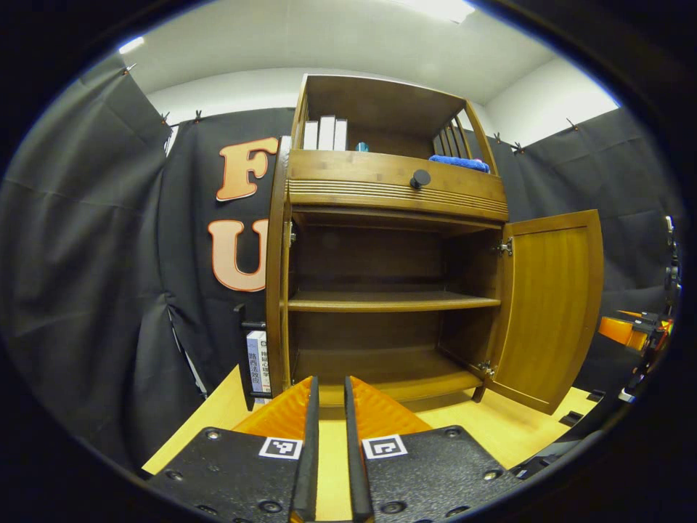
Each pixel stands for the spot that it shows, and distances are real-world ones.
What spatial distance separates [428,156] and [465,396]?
1082 mm

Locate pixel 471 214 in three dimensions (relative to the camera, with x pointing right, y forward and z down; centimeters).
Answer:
(29.4, 48.8, -12.6)

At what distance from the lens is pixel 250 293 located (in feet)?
2.850

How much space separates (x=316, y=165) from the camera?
461mm

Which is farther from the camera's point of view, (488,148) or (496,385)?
(488,148)

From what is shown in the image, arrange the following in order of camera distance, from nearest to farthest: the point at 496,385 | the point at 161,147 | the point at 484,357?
1. the point at 496,385
2. the point at 484,357
3. the point at 161,147

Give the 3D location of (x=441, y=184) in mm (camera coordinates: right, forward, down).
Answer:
(220, 488, -205)

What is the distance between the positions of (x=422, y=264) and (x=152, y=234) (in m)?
1.086

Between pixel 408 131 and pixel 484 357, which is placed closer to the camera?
pixel 484 357

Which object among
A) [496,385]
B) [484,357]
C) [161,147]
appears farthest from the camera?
[161,147]

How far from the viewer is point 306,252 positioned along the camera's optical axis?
2.620 feet

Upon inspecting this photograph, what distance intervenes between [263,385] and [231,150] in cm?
105.4

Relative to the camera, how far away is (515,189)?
1.003 meters

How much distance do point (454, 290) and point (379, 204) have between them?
1.644 feet

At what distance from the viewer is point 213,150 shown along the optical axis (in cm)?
82.7

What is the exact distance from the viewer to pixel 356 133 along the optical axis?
88.4cm

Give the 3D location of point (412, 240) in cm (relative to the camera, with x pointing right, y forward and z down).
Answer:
(23.6, 83.6, -9.0)

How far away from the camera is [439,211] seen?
0.482 meters

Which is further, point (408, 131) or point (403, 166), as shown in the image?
point (408, 131)

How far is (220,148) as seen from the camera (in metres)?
0.834

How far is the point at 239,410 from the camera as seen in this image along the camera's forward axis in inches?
18.08

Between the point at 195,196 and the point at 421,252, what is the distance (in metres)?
0.976

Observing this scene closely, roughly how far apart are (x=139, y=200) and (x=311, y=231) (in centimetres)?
74.6
